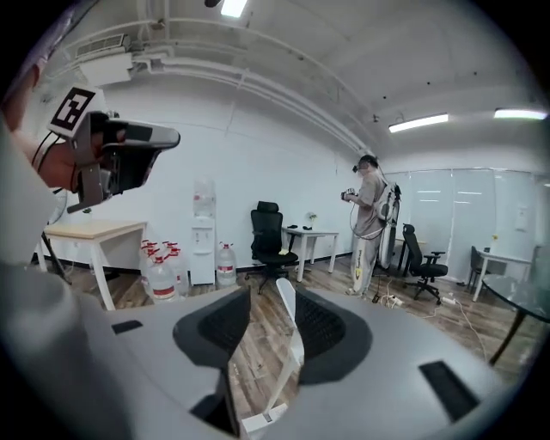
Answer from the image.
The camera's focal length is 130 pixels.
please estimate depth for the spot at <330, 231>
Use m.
2.0
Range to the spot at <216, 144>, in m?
1.6
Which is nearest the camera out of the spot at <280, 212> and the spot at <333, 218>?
spot at <280, 212>
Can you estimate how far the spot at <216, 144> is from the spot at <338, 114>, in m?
2.8
